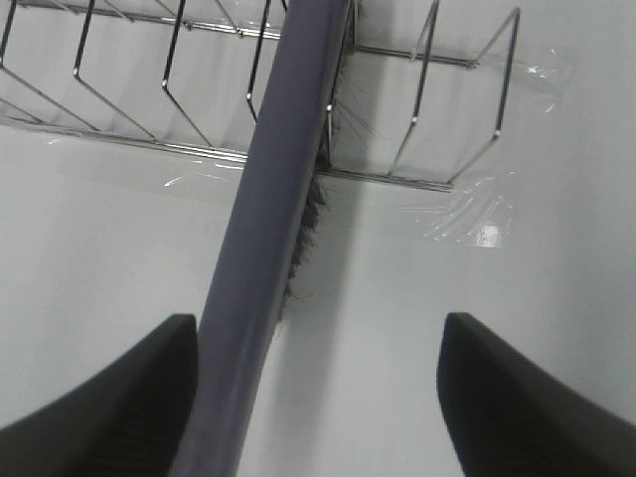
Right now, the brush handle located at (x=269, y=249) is 9.7 cm from the gripper tips.
